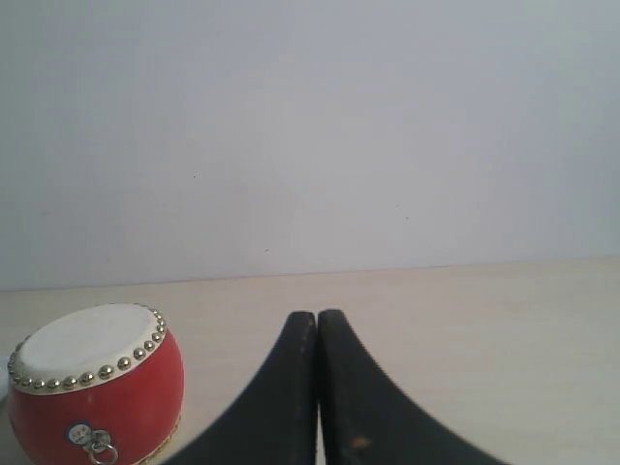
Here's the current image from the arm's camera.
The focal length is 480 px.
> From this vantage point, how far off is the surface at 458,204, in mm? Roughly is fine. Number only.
663
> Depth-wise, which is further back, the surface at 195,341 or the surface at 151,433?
surface at 195,341
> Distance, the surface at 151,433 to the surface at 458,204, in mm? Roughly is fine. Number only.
474
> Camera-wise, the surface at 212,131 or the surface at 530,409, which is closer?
surface at 530,409
